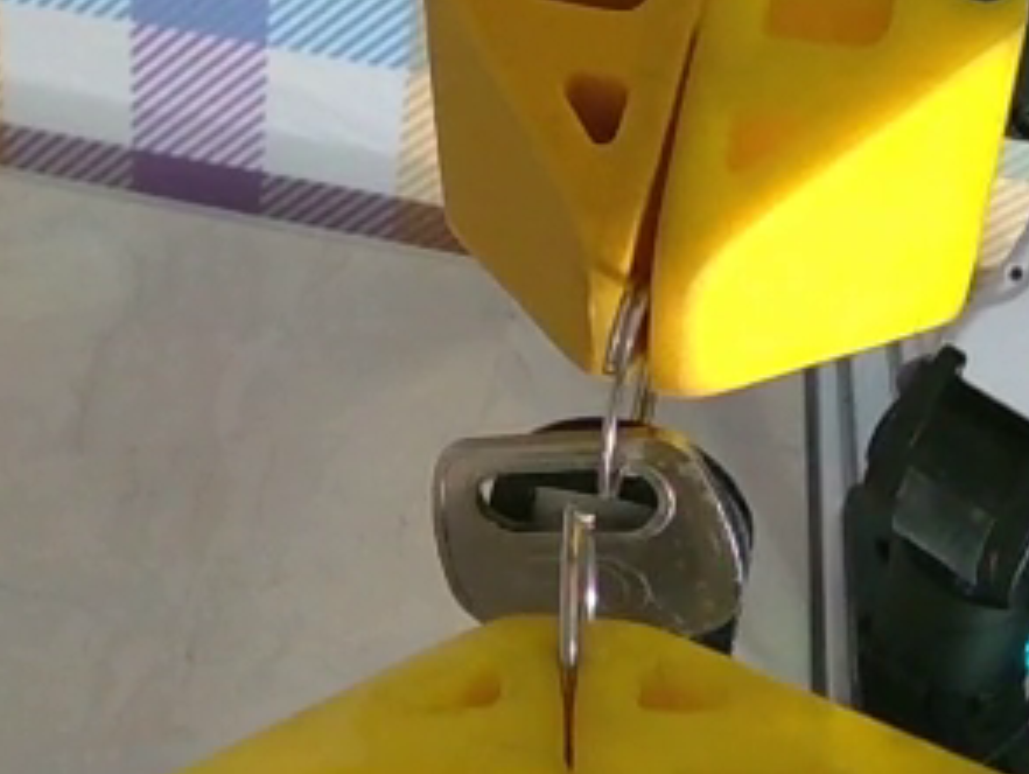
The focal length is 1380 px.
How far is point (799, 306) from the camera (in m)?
0.10
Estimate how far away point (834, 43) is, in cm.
10.5
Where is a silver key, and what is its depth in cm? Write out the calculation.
Pixel: (666, 537)
Opposite edges: (439, 530), (736, 530)
Apparent size = 736 - 439 = 297 px
Real size ≈ 2.4 cm
Distance = focal length × real size / apparent size = 1380 × 2.4 / 297 = 11.2 cm
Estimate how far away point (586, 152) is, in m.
0.10
